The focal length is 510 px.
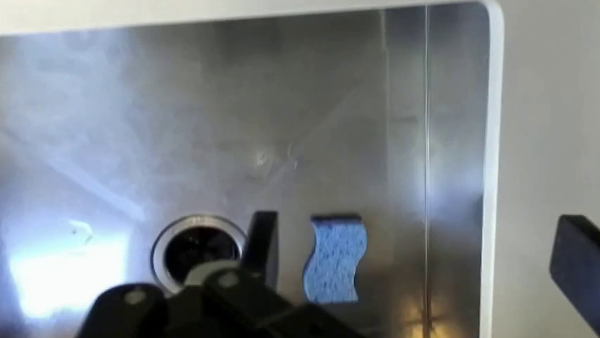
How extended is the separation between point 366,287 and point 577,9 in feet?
1.318

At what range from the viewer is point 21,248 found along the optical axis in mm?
585

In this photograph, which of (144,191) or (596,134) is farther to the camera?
(144,191)

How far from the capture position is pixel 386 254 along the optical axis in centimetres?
65.1

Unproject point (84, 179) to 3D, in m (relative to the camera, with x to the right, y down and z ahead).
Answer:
(-0.236, 0.012, 0.572)

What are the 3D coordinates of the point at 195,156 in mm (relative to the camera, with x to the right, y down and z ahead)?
(-117, -14, 582)

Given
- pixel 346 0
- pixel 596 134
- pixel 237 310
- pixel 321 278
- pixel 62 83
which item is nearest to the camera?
pixel 237 310

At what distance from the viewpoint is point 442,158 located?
595mm

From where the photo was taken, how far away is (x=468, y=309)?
0.595 meters

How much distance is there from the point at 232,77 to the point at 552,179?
33.8cm

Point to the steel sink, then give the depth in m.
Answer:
(455,137), 0.547 m

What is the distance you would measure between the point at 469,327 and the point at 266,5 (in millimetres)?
445

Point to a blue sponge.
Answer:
(335, 261)

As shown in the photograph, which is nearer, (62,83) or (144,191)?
(62,83)

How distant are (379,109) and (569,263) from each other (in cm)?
45.2

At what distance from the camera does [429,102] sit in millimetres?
592

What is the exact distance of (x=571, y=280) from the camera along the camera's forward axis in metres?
0.147

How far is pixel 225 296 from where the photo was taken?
110 mm

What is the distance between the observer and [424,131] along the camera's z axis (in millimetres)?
605
